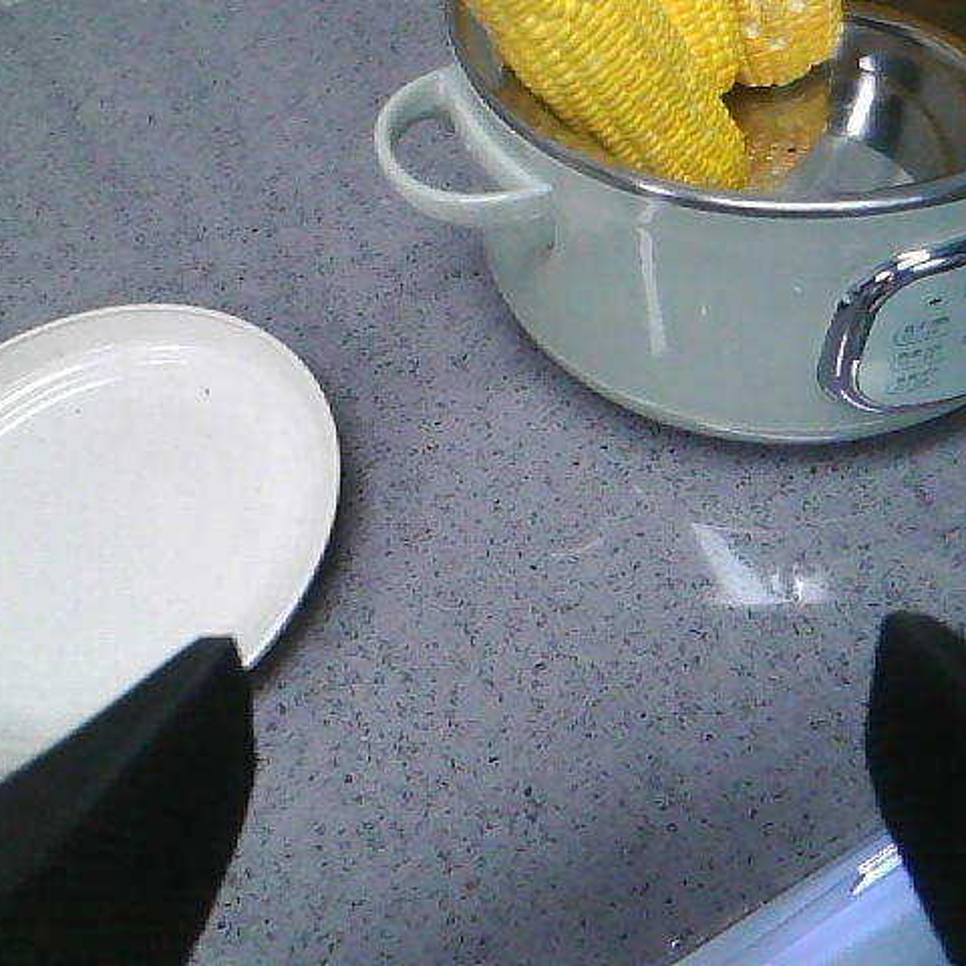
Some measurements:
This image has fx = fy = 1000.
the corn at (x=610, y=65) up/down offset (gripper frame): 6.6 centimeters up
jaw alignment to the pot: 11.1 centimeters to the right / 2.9 centimeters up
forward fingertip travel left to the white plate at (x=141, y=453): 27.6 centimeters
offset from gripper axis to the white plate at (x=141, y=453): 16.3 centimeters to the left / 8.2 centimeters down
